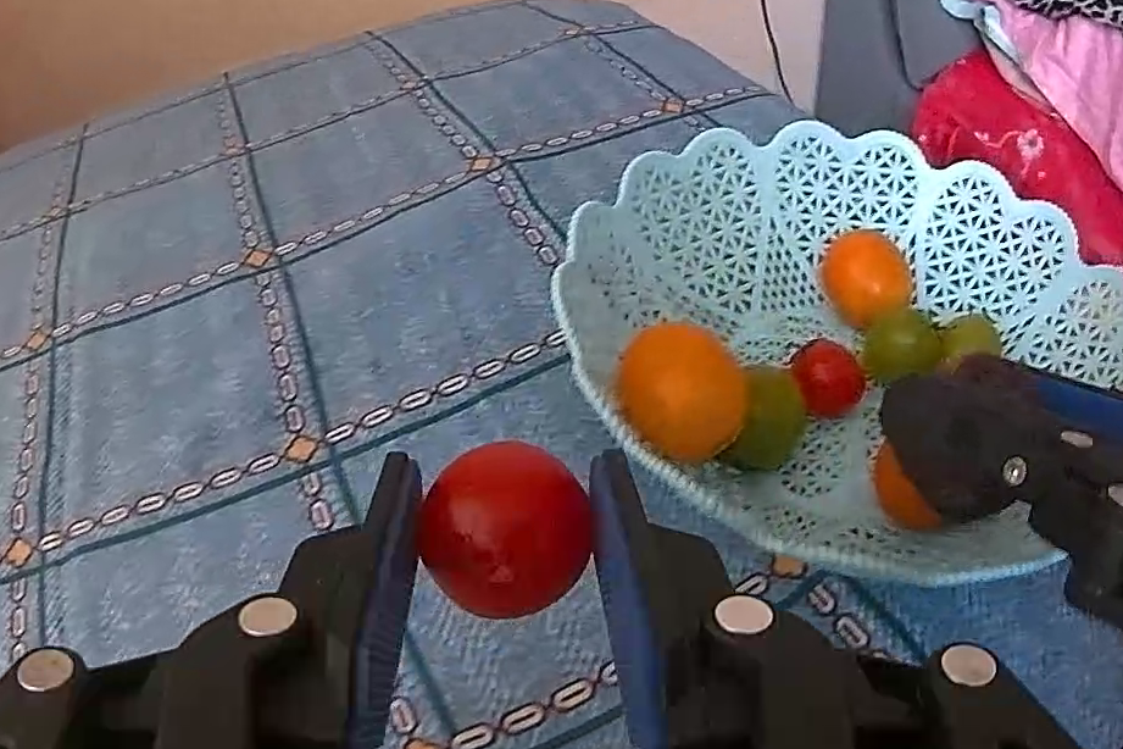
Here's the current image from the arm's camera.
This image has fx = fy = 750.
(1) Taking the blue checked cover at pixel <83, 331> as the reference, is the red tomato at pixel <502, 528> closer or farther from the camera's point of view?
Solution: closer
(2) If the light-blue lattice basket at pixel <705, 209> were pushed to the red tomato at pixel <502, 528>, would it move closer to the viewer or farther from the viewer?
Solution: closer
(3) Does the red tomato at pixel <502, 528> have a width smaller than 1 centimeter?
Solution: no
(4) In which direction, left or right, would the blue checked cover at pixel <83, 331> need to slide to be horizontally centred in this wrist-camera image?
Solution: right
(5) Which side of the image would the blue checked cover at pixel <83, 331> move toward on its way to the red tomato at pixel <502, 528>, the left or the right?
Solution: right
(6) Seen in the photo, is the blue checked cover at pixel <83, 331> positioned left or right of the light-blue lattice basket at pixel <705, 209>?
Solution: left
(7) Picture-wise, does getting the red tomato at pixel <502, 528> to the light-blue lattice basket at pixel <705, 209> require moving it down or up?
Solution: up
